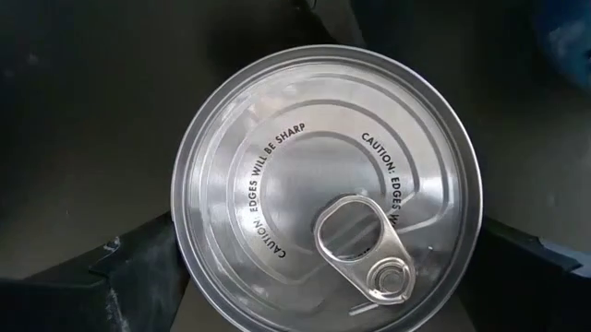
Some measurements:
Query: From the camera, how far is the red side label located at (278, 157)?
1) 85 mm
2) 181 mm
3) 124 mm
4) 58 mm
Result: 1
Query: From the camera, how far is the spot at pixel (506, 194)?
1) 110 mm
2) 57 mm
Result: 1
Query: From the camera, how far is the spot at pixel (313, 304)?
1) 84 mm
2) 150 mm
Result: 1
